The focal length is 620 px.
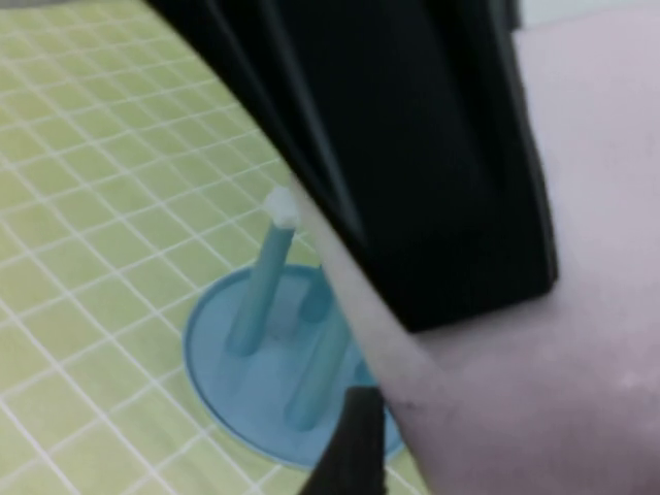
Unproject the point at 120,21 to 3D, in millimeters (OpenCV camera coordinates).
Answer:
(-251, -292, 780)

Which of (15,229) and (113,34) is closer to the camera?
(15,229)

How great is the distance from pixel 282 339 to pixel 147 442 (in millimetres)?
128

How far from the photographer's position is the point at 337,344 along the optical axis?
376mm

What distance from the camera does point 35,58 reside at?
0.67 meters

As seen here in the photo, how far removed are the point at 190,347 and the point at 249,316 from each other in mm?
52

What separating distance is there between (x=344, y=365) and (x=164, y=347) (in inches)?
5.35

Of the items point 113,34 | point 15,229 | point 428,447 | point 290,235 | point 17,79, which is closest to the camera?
point 428,447

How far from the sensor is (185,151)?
2.059ft

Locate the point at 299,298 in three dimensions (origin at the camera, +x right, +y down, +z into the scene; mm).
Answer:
(-19, 36, 516)

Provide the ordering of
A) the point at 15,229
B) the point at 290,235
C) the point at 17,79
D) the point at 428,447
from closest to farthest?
the point at 428,447, the point at 290,235, the point at 15,229, the point at 17,79

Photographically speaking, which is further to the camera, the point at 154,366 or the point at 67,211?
the point at 67,211

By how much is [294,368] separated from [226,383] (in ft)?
0.18

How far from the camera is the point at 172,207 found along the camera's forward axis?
22.02 inches

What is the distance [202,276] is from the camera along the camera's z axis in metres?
0.51

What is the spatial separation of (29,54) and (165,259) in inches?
12.75

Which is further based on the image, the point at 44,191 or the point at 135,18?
the point at 135,18

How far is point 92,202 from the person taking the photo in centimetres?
53.3

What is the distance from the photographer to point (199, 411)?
0.42 metres

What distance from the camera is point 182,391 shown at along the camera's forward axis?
0.42 metres

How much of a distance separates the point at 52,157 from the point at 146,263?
0.15 meters

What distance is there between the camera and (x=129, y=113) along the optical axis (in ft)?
2.12

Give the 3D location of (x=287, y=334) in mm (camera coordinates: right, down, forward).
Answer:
(-28, 61, 484)
